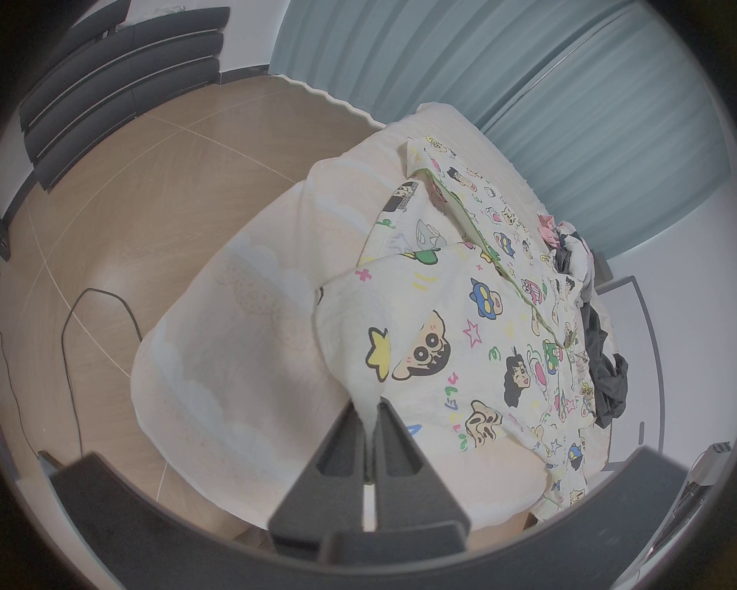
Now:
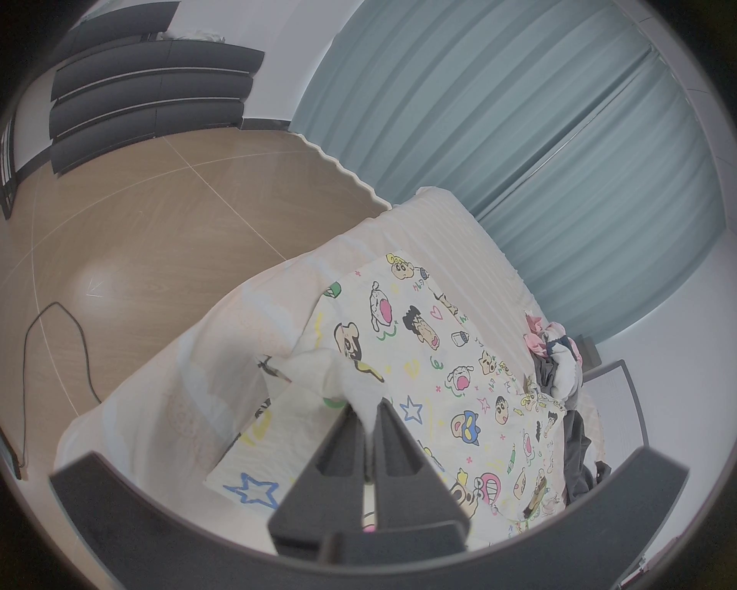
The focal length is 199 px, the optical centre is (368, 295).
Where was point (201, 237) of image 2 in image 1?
[218, 183]
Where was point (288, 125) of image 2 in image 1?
[267, 68]
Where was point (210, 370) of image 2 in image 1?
[332, 191]
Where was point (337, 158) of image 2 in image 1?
[325, 90]
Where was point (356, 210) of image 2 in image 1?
[357, 135]
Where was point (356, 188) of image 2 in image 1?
[351, 115]
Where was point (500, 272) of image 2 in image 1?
[510, 177]
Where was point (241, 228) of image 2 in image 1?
[254, 168]
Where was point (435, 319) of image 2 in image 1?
[466, 188]
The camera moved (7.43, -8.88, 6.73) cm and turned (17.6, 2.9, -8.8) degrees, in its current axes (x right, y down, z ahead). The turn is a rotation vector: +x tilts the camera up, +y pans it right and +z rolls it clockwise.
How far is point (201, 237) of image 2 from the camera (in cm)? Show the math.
Match in image 1: (218, 183)
Lens distortion: too large to triangulate
Depth by eye: about 53.8 cm
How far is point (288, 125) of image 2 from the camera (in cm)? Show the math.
Match in image 1: (267, 68)
Lens distortion: too large to triangulate
Depth by eye: about 131.0 cm
